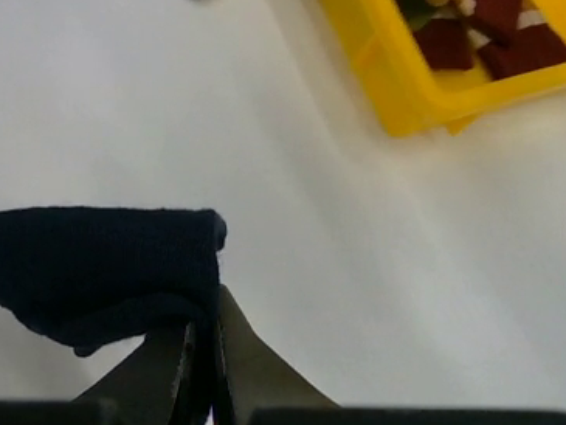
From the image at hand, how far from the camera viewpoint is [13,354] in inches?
10.64

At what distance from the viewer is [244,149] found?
350 millimetres

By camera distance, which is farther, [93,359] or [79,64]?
[79,64]

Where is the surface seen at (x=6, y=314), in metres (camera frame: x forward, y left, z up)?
(0.275, 0.131, -0.048)

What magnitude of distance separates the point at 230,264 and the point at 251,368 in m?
0.23

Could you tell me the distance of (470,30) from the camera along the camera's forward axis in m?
0.43

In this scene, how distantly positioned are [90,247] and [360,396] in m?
0.22

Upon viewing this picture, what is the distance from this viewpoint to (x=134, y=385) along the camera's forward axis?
0.08 meters

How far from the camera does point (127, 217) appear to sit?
0.13 meters

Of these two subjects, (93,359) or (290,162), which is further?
(290,162)

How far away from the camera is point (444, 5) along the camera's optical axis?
40.8 cm

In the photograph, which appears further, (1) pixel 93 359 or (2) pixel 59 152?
(2) pixel 59 152

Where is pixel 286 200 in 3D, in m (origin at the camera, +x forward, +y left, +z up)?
(0.346, -0.001, 0.006)

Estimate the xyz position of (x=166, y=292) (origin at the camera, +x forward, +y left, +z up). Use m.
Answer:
(0.130, 0.025, -0.017)

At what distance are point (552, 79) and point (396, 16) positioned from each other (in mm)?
98

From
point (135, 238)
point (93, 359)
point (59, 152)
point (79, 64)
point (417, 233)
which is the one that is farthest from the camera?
point (417, 233)

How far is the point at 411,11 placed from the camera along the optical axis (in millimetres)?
400

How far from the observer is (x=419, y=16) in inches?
15.87

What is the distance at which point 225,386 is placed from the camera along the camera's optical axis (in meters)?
0.09

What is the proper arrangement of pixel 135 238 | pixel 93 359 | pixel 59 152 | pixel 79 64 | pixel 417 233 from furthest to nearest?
pixel 417 233 > pixel 79 64 > pixel 59 152 > pixel 93 359 > pixel 135 238

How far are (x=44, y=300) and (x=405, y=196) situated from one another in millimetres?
269

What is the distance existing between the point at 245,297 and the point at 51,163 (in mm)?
124

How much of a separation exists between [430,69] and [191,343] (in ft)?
1.12
